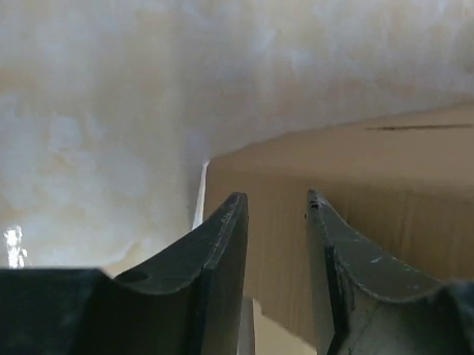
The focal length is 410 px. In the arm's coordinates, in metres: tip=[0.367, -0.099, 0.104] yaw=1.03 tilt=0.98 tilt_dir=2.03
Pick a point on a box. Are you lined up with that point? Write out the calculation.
Box: pixel (472, 191)
Going straight down, the gripper lands at: (176, 173)
Offset right in the picture: about 0.017 m
Offset up in the picture: about 0.011 m (measured in the arm's xy plane; from this camera angle, the point appears below the landing spot)
Picture right, in the arm's axes = (cos(yaw), sin(yaw)) = (cos(1.03), sin(1.03)) = (0.515, 0.857)
Picture up, in the arm's axes = (-sin(yaw), cos(yaw)) = (-0.857, 0.515)
Move = offset right * picture right + offset up * picture up = 0.017 * (0.515, 0.857) + 0.011 * (-0.857, 0.515) = (-0.001, 0.020) m
New position = tip + move = (0.367, -0.099) + (-0.001, 0.020) = (0.366, -0.079) m
Length of the move = sqrt((-0.001)^2 + 0.020^2) = 0.02002 m
Lined up (within 0.02 m)? 0.02002 >= 0.02, so no
